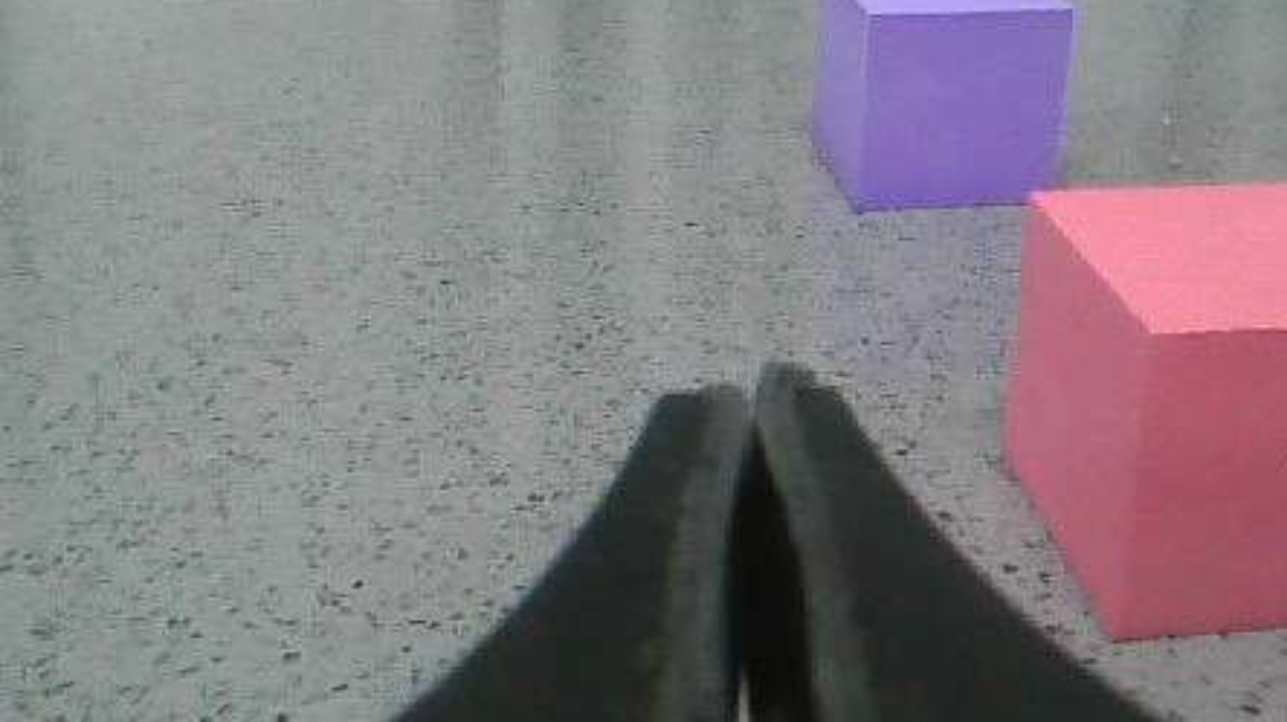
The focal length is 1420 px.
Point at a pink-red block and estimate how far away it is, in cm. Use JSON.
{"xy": [1247, 384], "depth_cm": 22.7}
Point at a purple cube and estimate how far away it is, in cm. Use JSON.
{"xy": [946, 56], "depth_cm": 39.8}
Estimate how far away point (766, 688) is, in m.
0.10
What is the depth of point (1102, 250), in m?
0.25
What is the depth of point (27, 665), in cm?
23.0
